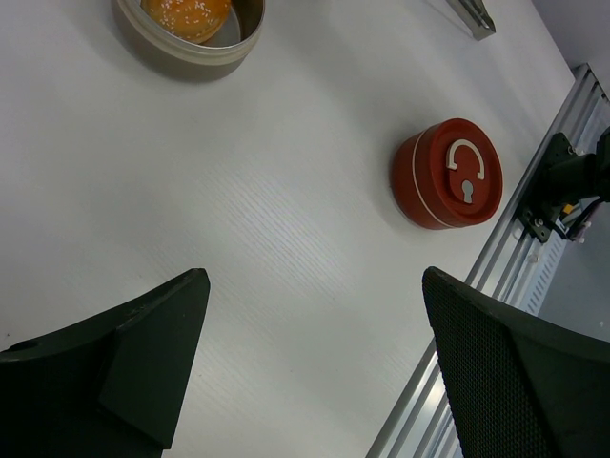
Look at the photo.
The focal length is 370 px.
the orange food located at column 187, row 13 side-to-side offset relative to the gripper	9.6 centimeters left
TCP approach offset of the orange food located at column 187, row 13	22.2 centimeters
